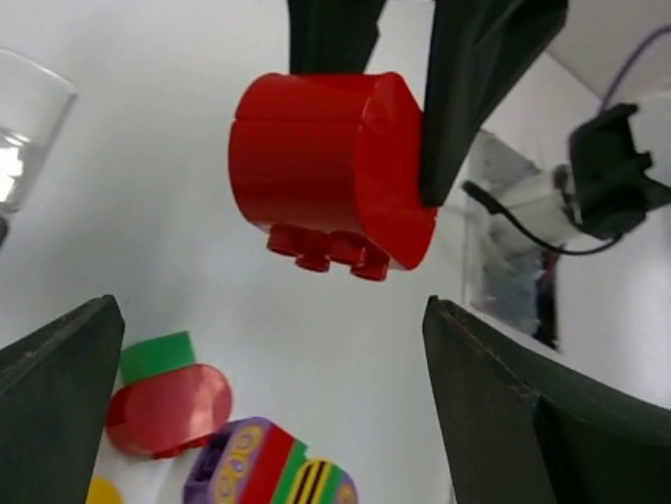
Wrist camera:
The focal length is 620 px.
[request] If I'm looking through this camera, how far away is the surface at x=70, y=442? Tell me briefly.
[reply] About 11.7 cm from the camera.
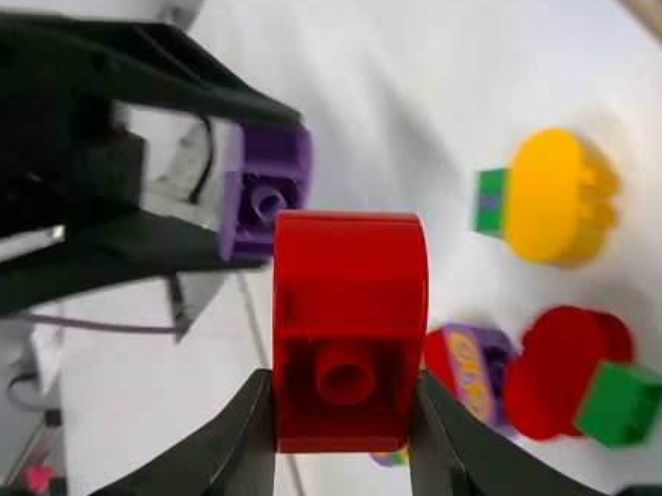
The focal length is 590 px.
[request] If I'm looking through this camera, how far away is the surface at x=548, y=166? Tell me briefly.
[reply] About 27.3 cm from the camera.
